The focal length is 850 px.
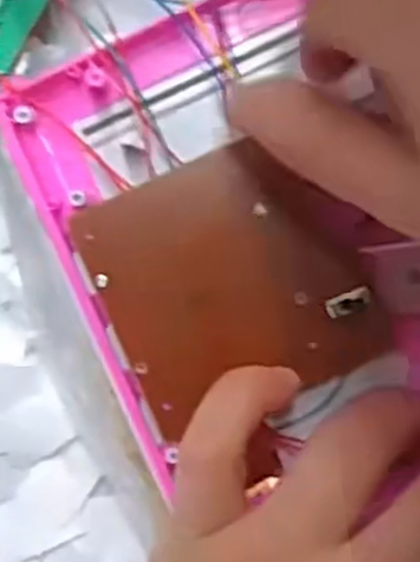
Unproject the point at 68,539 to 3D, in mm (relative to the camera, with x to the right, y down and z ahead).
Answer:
(-49, 89, 294)

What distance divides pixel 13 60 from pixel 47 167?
44mm

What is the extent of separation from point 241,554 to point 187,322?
0.227ft

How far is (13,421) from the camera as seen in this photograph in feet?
0.94

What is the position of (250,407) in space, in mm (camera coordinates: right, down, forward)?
(10, 32, 217)

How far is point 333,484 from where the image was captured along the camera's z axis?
208 millimetres

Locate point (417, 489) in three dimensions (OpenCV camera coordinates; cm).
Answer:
(4.9, 4.9, 20.7)

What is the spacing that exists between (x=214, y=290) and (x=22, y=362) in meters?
0.08

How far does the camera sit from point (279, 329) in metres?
0.25

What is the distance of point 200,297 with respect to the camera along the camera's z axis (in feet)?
0.82

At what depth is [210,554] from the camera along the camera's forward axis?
0.22 m

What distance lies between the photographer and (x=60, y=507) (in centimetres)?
29.3

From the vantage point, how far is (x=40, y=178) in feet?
0.81

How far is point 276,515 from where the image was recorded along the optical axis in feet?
0.70

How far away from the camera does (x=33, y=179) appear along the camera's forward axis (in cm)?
24.5

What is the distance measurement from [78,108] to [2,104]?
23 mm
